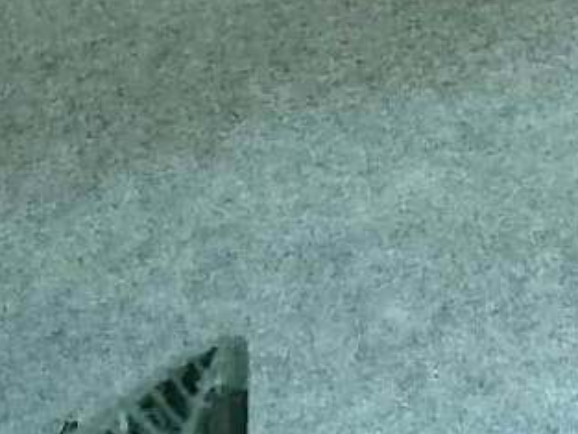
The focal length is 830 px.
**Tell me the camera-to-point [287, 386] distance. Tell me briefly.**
The camera is separated from point [287, 386] by 30.8 cm.

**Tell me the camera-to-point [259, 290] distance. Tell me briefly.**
The camera is separated from point [259, 290] by 32.4 cm.

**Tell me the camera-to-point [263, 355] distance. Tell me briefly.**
The camera is separated from point [263, 355] by 31.3 cm.

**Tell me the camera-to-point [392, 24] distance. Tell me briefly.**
The camera is separated from point [392, 24] by 37.5 cm.

